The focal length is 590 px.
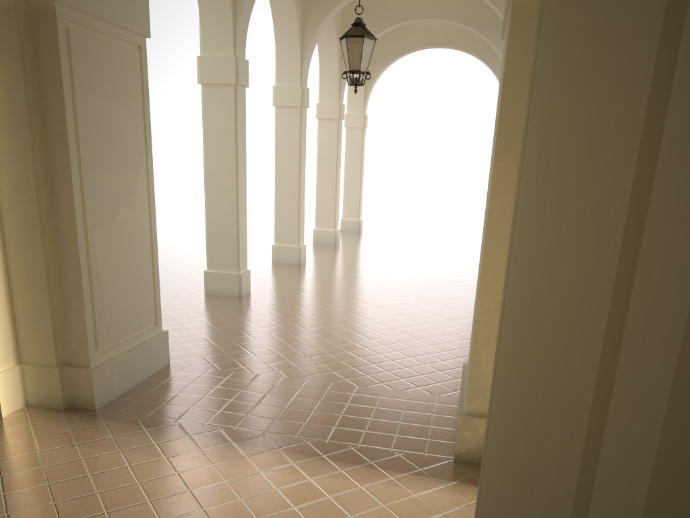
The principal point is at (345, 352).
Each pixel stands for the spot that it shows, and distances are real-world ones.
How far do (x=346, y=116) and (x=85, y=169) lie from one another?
1659cm

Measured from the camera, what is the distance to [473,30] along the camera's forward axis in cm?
1567

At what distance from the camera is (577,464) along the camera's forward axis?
474 millimetres

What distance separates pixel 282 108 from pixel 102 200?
8.81m

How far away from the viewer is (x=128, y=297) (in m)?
6.27

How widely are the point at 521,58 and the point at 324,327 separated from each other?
5405 mm

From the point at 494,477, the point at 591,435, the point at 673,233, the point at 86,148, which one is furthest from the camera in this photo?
the point at 86,148

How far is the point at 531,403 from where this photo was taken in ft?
2.61

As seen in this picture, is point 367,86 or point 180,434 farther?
point 367,86

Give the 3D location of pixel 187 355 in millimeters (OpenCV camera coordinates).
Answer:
(-2017, 24, 7564)

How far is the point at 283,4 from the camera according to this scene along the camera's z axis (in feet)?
40.5

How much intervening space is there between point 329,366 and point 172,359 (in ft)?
6.44

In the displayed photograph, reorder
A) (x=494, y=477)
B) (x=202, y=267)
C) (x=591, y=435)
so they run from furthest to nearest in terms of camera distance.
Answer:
(x=202, y=267)
(x=494, y=477)
(x=591, y=435)

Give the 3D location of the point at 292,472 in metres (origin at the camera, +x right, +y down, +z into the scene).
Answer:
(-0.43, 0.98, 4.85)

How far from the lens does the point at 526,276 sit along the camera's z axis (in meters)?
1.04

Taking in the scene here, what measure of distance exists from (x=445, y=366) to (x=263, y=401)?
8.34ft

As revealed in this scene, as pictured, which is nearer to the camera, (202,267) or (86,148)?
(86,148)

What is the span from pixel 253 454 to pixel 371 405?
160 centimetres

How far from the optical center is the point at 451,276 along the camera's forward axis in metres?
13.7

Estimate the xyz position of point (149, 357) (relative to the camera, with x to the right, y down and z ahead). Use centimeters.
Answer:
(-223, 5, 674)

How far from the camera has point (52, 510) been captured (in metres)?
4.20

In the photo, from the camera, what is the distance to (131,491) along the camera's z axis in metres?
4.48

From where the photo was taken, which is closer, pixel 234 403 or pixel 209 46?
pixel 234 403
